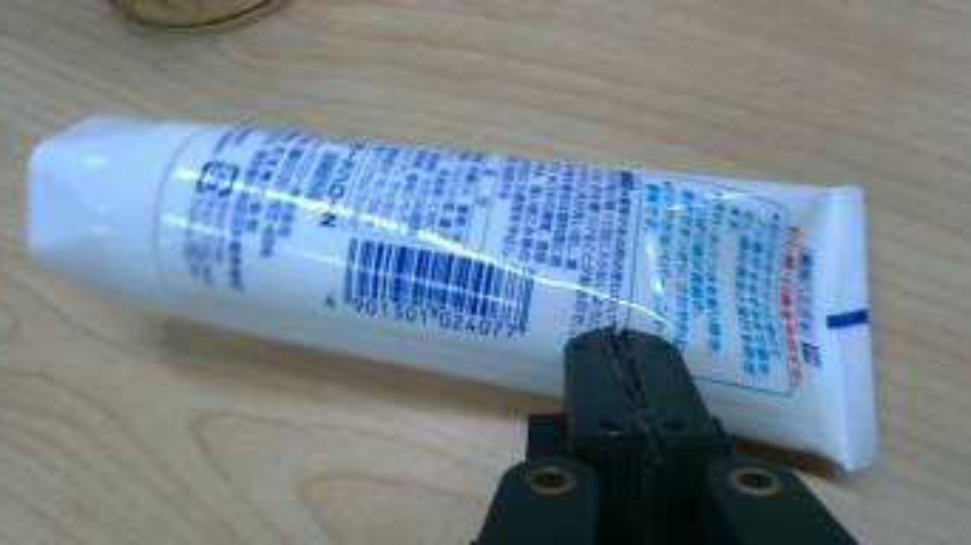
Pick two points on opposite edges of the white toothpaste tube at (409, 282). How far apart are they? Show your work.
Actual size ≈ 15.4 cm
Edges: (30, 243), (866, 329)
Apparent size = √((866 − 30)² + (329 − 243)²) = 840 px
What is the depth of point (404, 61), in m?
0.167
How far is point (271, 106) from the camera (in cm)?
16.3
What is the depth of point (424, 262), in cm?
9.1
